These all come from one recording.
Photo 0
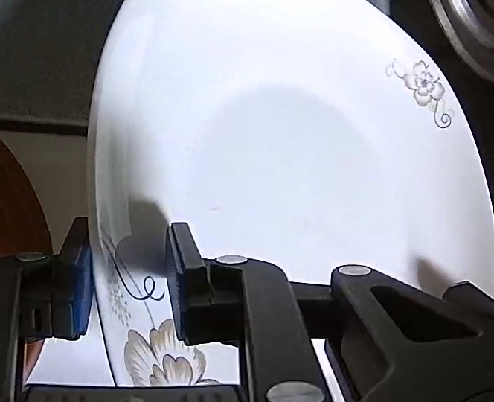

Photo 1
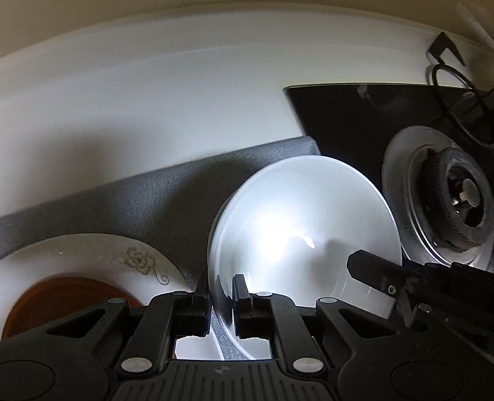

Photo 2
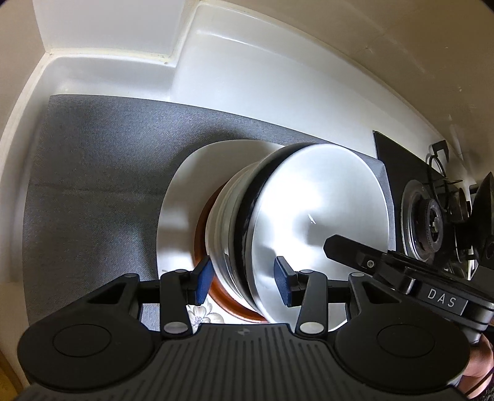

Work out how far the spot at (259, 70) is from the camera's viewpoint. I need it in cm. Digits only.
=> 28.6
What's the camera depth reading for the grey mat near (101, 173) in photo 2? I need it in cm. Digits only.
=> 17.9
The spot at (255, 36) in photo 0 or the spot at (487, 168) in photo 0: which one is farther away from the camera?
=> spot at (487, 168) in photo 0
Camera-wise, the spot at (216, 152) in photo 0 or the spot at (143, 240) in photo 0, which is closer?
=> spot at (143, 240) in photo 0
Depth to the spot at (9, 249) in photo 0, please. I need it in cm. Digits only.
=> 18.8
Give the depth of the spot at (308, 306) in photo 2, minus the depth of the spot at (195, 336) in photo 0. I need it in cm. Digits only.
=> -3.8
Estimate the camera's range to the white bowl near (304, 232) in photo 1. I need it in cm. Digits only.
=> 16.9
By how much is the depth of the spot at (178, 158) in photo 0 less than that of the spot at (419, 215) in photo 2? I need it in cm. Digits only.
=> 19.8
